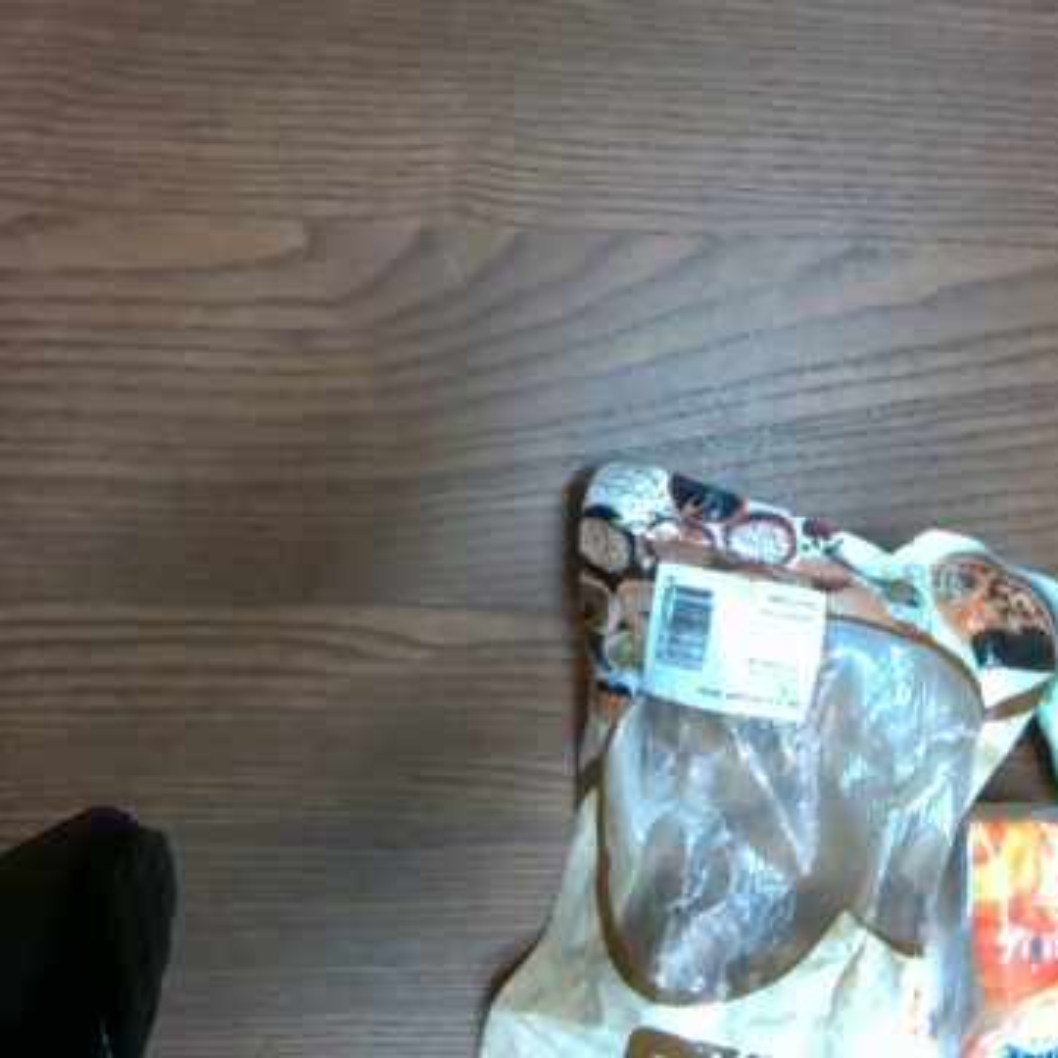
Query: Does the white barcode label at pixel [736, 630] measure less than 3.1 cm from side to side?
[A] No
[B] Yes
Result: A
